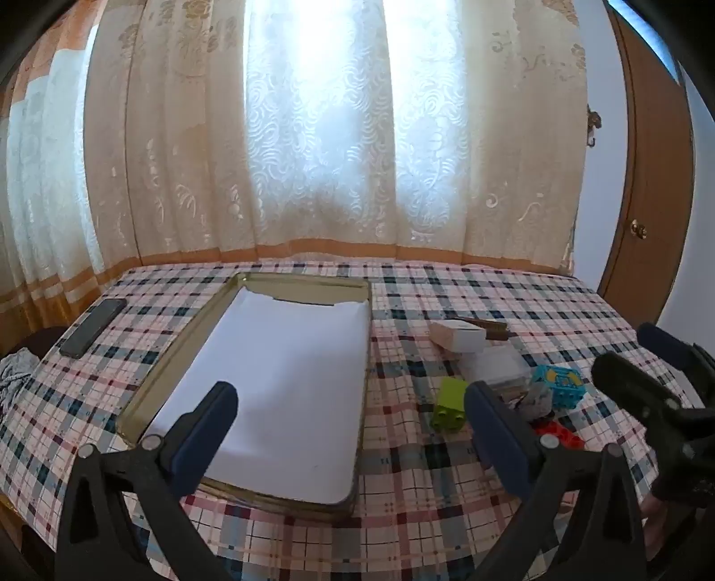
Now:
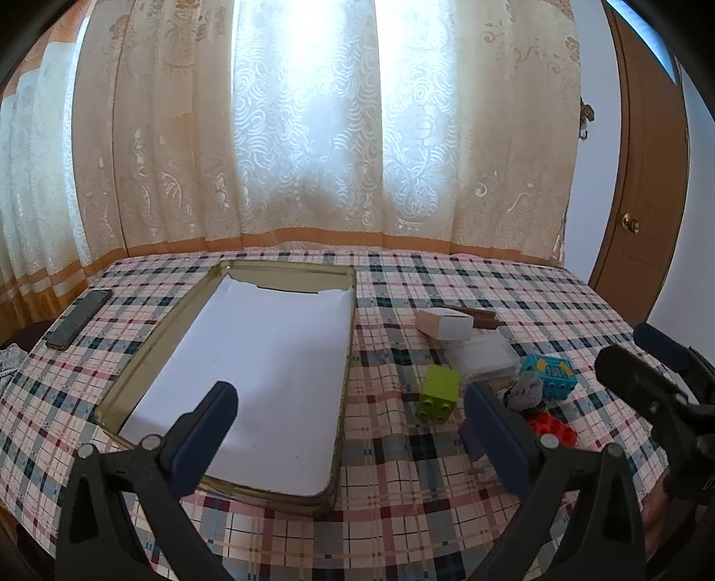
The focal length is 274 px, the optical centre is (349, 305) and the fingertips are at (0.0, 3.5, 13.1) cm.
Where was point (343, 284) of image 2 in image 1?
[359, 297]
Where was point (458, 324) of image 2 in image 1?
[471, 336]
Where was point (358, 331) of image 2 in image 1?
[373, 343]
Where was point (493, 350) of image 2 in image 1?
[504, 361]
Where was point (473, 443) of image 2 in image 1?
[480, 448]
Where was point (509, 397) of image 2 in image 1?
[520, 407]
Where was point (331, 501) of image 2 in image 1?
[350, 509]
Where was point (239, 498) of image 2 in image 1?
[259, 506]
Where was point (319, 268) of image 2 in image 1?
[335, 281]
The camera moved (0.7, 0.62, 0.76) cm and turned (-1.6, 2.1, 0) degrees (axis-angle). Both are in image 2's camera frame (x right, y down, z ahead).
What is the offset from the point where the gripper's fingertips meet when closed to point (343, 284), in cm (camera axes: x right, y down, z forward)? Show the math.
Same point in image 1: (359, 297)
Lens distortion: small
Corrected for the turn = (359, 297) rotated by (1.6, -2.1, 0) degrees = (349, 289)
Disparity in x = 349 - 343 = 6 px, too small to triangulate
Depth: about 36.7 cm
Right of the camera = (x - centre x) * depth / focal length = (343 - 349) * 36.7 / 274 = -0.8 cm
Down from the camera = (y - centre y) * depth / focal length = (284 - 305) * 36.7 / 274 = -2.8 cm
From the fingertips = (right, down, depth) - fingertips = (-0.8, -2.8, 36.7) - (0.0, 3.5, 13.1) = (-0.8, -6.3, 23.6) cm
Between the fingers? no
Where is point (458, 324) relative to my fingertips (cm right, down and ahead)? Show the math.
Same point in image 1: (471, 336)
Lens distortion: small
Corrected for the turn = (471, 336) rotated by (1.6, -2.1, 0) degrees = (459, 328)
Disparity in y = 328 - 324 = 4 px, too small to triangulate
Depth: about 26.4 cm
Right of the camera: about 11.2 cm
Down from the camera: about 1.9 cm
From the fingertips = (right, down, depth) - fingertips = (11.2, 1.9, 26.4) - (0.0, 3.5, 13.1) = (11.2, -1.6, 13.3) cm
Between the fingers? no
